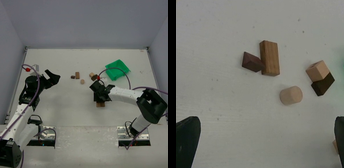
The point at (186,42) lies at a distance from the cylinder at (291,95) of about 0.18 m.
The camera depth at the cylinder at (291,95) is 0.38 m.
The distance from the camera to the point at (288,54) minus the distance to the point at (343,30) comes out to -0.14 m.
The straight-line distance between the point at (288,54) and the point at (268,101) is 0.11 m.
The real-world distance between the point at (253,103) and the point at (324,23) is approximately 0.29 m.
